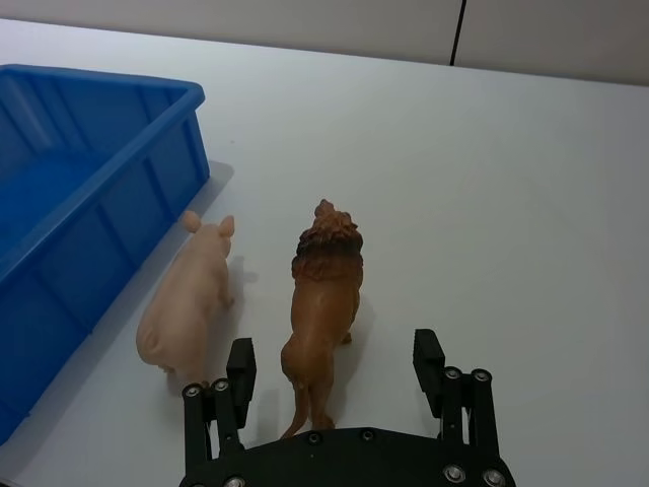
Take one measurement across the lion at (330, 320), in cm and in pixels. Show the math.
Actual span ≈ 2.6 cm
Edge pixels: (291, 316), (352, 323)
Apparent span = √((352 − 291)² + (323 − 316)²) = 61 px
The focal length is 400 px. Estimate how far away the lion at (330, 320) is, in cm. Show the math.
Distance = focal length × actual span ÷ apparent span = 400 × 2.6 ÷ 61 = 17.0 cm
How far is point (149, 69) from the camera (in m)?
0.476
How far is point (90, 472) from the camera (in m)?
0.176
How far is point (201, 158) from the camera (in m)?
0.301
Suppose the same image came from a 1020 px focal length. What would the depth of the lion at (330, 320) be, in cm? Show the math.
Distance = focal length × actual span ÷ apparent span = 1020 × 2.6 ÷ 61 = 43.5 cm
